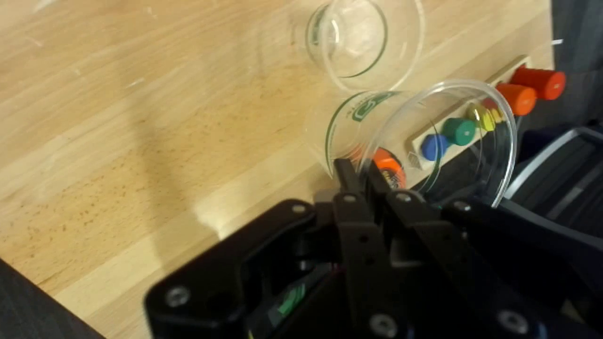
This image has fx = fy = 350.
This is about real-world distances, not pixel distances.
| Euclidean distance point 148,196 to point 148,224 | 3 cm |
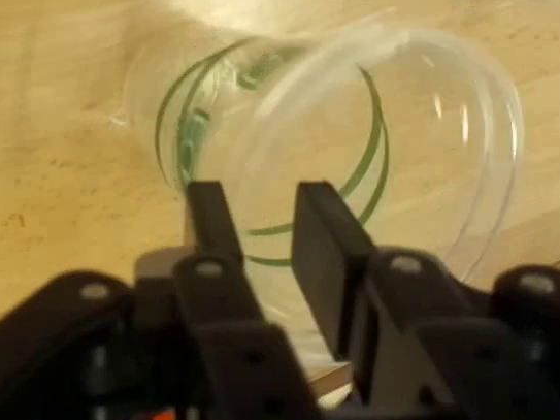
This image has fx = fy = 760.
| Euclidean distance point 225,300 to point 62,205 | 18 cm |
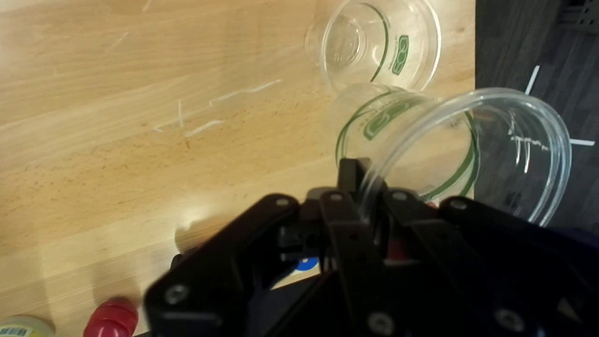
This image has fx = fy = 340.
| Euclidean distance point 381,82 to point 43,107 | 35 cm |
